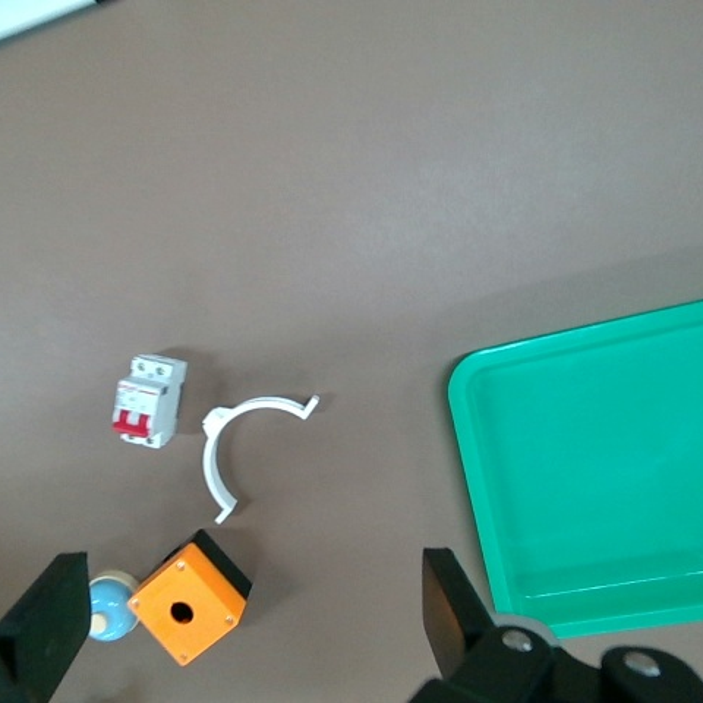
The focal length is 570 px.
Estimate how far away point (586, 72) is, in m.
0.45
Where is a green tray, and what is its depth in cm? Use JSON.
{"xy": [607, 435], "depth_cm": 48.7}
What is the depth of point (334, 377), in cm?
51.7
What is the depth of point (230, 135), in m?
0.50
